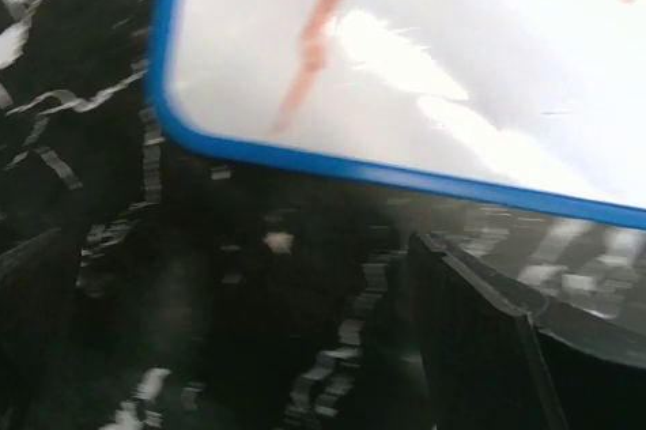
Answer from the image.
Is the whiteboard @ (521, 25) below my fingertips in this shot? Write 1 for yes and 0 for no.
0
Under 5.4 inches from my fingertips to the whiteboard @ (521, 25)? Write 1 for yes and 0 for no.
1
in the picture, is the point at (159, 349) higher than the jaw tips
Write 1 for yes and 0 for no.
0
